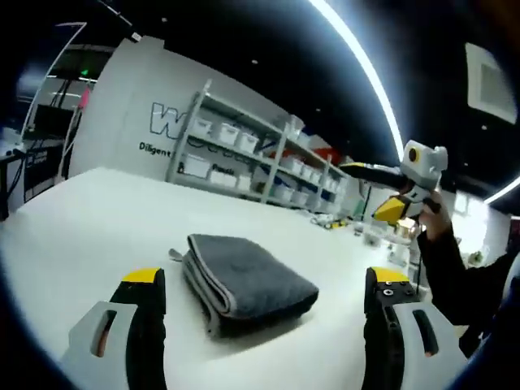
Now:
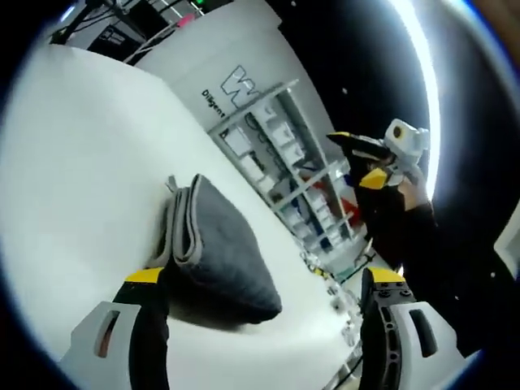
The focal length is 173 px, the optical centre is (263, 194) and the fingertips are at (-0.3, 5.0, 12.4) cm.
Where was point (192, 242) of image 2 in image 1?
[223, 295]
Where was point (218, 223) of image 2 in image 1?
[230, 264]
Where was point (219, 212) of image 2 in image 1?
[225, 253]
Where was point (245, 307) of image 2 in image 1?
[287, 308]
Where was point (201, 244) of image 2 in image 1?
[230, 293]
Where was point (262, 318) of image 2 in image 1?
[308, 302]
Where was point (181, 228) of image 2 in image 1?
[209, 289]
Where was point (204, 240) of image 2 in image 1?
[229, 288]
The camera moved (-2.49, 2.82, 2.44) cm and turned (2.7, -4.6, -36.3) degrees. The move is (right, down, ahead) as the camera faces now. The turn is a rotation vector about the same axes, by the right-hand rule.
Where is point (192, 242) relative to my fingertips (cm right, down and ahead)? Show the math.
In image 1: (223, 295)
Lens distortion: too large to triangulate
Depth ≈ 13.5 cm
Right of the camera ≈ -6.0 cm
Down from the camera ≈ 4.1 cm
From the fingertips = (right, down, depth) − fingertips = (-6.0, 4.1, 13.5) − (-0.3, 5.0, 12.4) = (-5.7, -0.9, 1.1) cm
Would the fingertips close on that exact spot? no
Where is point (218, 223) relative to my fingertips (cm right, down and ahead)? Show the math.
In image 1: (230, 264)
Lens distortion: too large to triangulate
Depth ≈ 18.9 cm
Right of the camera ≈ -5.1 cm
Down from the camera ≈ 3.3 cm
From the fingertips = (right, down, depth) − fingertips = (-5.1, 3.3, 18.9) − (-0.3, 5.0, 12.4) = (-4.8, -1.7, 6.5) cm
Would the fingertips close on that exact spot? no
